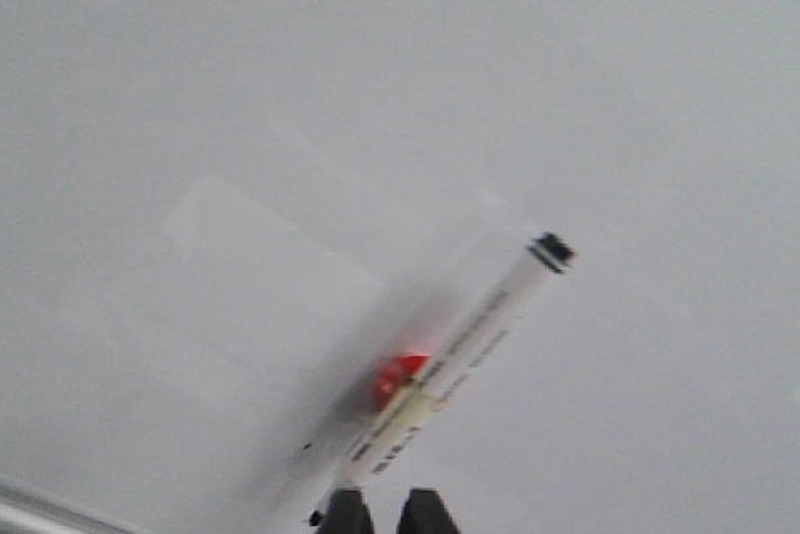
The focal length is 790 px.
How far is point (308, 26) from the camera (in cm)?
21.0
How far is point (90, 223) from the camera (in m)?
0.22
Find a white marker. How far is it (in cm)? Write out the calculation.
Location: (443, 374)
Endpoints: (420, 367), (451, 395)
Apparent span = √((451 − 420)² + (395 − 367)²) = 42 px
Physical span ≈ 1.4 cm
Depth = focal length × physical span / apparent span = 790 × 1.4 / 42 = 26.3 cm
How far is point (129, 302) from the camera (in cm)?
23.1
